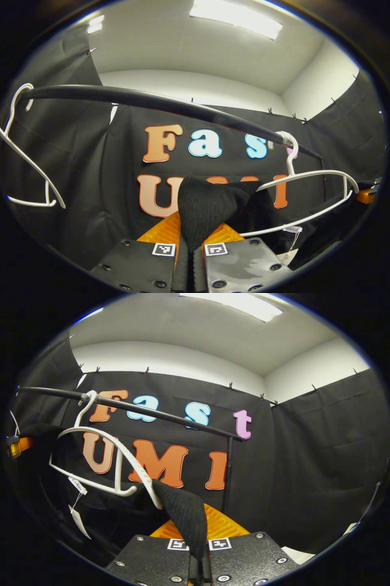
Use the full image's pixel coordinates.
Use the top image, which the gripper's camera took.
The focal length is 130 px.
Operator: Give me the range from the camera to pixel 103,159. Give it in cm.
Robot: 77.6 cm
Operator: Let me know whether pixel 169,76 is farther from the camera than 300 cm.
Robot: no
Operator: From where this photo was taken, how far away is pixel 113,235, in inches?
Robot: 21.8 in
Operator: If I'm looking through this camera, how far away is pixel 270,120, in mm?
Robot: 1077 mm
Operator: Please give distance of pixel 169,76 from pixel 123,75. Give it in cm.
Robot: 83.6 cm
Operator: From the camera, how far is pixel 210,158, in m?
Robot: 0.856 m
